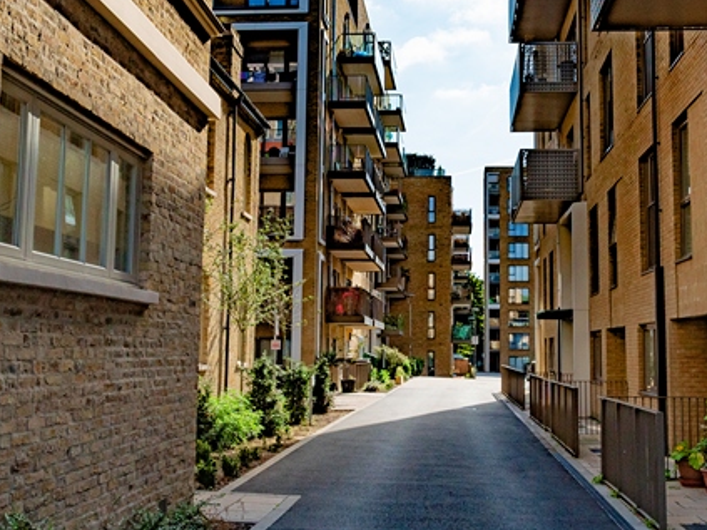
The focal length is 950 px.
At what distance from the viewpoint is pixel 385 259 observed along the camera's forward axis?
173 ft

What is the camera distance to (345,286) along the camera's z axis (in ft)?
120

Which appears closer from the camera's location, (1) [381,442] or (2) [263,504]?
(2) [263,504]

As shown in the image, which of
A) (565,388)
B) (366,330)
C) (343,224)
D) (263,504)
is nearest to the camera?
(263,504)

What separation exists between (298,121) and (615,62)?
55.1 feet

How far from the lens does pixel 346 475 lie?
1270 centimetres

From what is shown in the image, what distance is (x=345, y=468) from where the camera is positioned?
13.4 m

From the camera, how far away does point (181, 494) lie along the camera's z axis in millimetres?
9147

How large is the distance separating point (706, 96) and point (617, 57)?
20.8 ft

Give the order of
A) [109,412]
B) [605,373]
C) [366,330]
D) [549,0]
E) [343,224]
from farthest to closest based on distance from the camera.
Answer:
[366,330]
[343,224]
[549,0]
[605,373]
[109,412]

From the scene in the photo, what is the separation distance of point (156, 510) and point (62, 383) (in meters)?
2.31

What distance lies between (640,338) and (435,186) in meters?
56.0

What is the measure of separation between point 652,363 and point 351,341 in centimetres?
2690

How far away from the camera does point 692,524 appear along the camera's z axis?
888 cm

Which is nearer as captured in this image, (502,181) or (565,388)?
(565,388)

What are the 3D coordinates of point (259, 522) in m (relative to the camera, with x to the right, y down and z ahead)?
(-0.89, 2.46, 9.23)

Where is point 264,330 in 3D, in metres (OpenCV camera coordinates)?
(-2.94, 2.17, 31.96)

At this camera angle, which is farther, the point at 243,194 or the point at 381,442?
the point at 243,194

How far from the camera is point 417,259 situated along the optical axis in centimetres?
7188

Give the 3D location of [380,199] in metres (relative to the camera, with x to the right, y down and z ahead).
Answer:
(1.26, -3.03, 43.94)

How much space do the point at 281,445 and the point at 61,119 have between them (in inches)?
416

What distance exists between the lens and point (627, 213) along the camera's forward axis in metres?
17.5

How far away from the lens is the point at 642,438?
9.10m
